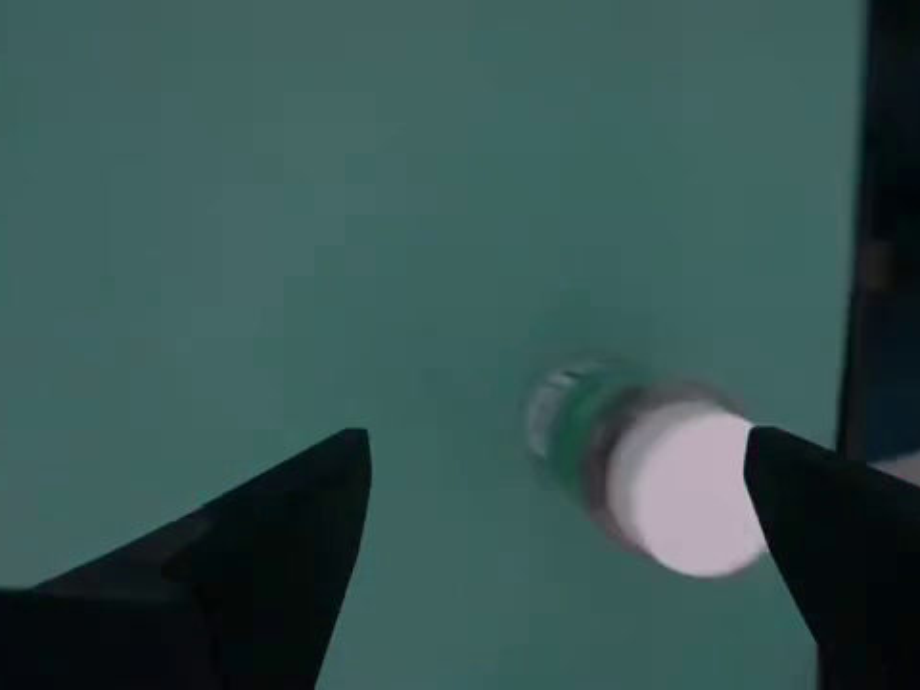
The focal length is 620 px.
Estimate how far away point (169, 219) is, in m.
0.26
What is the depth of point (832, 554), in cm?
8.3
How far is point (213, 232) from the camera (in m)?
0.27
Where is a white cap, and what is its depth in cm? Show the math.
Position in the image: (679, 497)
Opposite edges: (673, 405), (692, 576)
Apparent span = √((692 - 673)² + (576 - 405)²) = 172 px
Physical span ≈ 5.0 cm
Depth = focal length · physical span / apparent span = 620 · 5.0 / 172 = 18.0 cm
